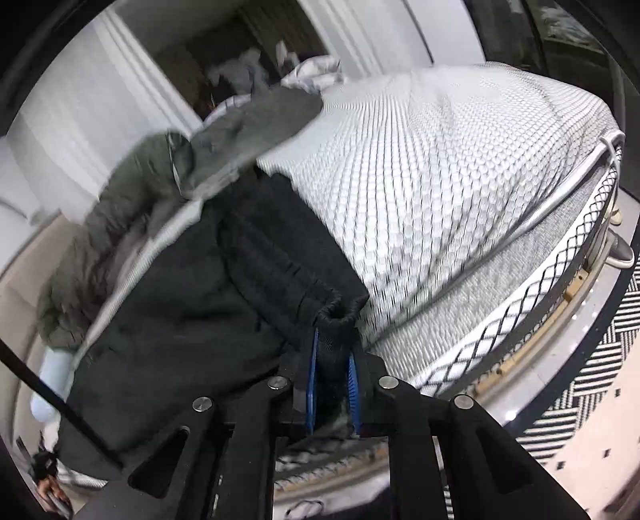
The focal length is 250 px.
the point at x=469, y=319/the gathered waistband farther from lens - the gathered waistband
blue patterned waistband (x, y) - not in view
